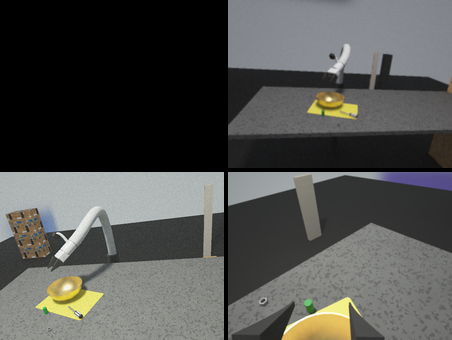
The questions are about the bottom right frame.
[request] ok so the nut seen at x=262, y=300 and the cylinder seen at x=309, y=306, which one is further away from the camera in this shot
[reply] nut
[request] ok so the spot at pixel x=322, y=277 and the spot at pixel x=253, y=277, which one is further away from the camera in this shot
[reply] spot at pixel x=253, y=277
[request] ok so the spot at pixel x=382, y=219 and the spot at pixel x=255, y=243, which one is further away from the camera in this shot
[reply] spot at pixel x=382, y=219
